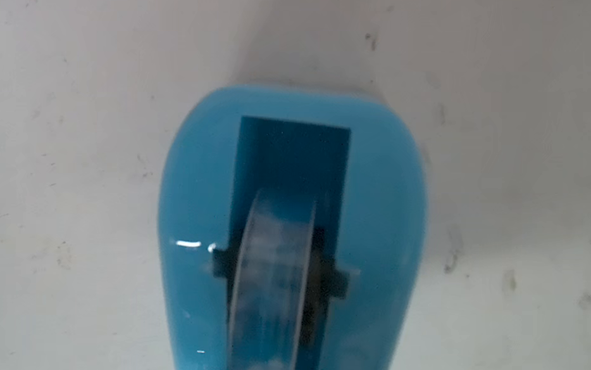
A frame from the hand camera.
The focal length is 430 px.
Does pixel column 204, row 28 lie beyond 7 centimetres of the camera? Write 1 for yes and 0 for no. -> 1
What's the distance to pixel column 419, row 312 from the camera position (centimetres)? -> 12.6 centimetres
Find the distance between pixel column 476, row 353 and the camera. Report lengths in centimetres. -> 12.7 centimetres
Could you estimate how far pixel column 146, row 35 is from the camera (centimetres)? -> 12.3 centimetres
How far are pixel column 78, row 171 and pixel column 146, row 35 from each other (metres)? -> 0.045 metres
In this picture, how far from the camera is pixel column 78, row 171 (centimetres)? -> 12.8 centimetres
